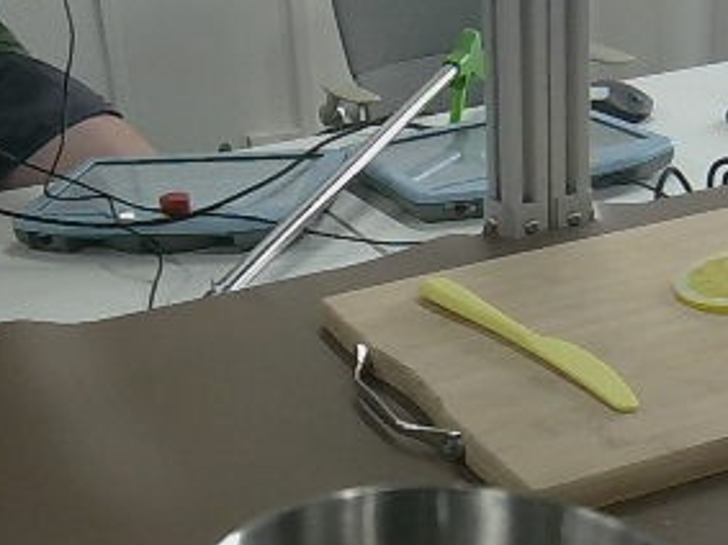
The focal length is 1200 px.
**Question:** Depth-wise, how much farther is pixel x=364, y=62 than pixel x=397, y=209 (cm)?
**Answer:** 122.1 cm

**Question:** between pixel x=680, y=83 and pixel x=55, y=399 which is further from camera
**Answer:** pixel x=680, y=83

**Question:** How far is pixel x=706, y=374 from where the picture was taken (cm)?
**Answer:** 55.7 cm

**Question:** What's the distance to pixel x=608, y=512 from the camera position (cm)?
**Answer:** 48.0 cm

